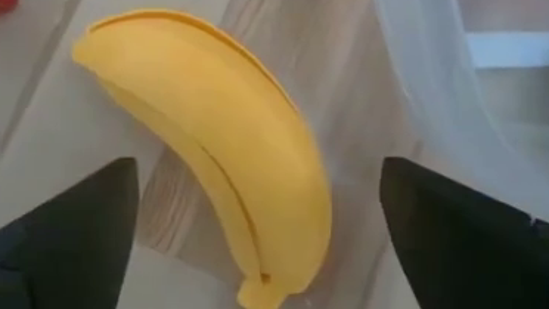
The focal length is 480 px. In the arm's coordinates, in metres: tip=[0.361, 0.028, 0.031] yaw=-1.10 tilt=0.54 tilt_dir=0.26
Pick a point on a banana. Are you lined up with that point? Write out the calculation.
Banana: at (211, 150)
Going straight down, the gripper lands at: (250, 177)
Gap right in the image ≈ -0.009 m
Gap up in the image ≈ 0.006 m
Image right, in the arm's axes = (cos(yaw), sin(yaw)) = (cos(-1.10), sin(-1.10)) = (0.454, -0.891)
Image up, in the arm's axes = (-sin(yaw), cos(yaw)) = (0.891, 0.454)
Move = gap right × image right + gap up × image up = -0.009 × (0.454, -0.891) + 0.006 × (0.891, 0.454) = (0.001, 0.011) m
Target = tip + move = (0.361, 0.028) + (0.001, 0.011) = (0.362, 0.039) m
Distance to move = √(0.001² + 0.011²) = 0.011 m
Lined up (within 0.02 m)? 0.011 < 0.02, so yes
